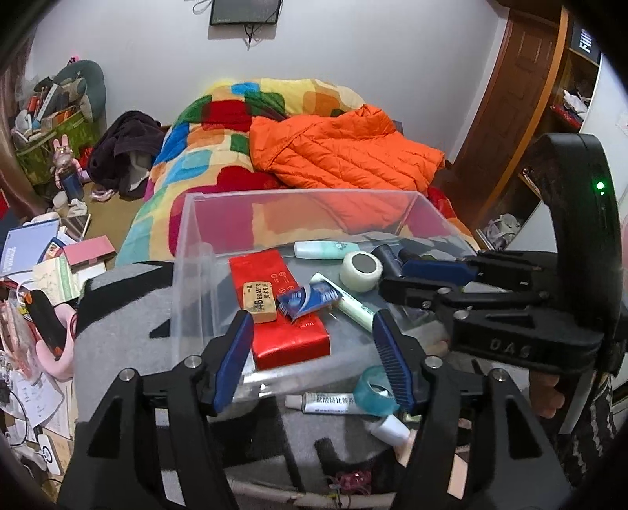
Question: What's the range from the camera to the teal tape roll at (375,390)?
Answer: 14.1cm

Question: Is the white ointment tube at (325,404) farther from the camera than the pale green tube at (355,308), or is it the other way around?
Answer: the pale green tube

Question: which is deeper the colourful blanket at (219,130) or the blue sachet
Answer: the colourful blanket

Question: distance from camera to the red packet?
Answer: 16.2cm

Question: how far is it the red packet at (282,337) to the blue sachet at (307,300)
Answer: 3.7cm

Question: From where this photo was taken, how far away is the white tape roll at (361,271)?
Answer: 23.4cm

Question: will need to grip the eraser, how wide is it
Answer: 2.5cm

